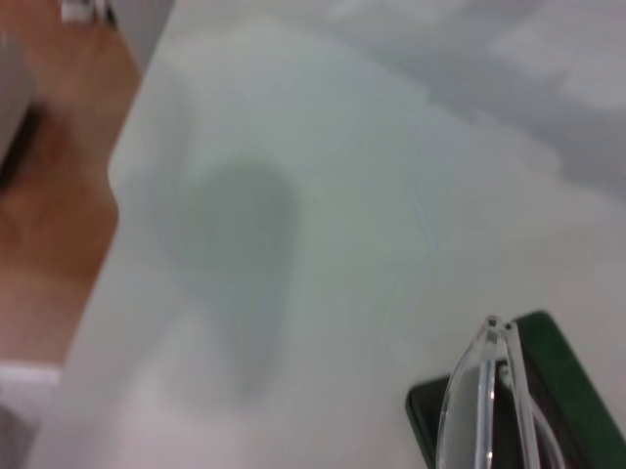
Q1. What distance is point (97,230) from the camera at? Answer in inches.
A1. 48 in

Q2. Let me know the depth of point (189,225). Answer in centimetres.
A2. 39 cm

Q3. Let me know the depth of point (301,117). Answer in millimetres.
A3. 438 mm

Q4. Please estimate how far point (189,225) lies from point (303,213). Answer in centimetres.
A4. 8 cm

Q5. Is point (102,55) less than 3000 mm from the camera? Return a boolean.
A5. True

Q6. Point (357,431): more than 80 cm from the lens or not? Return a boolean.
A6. False

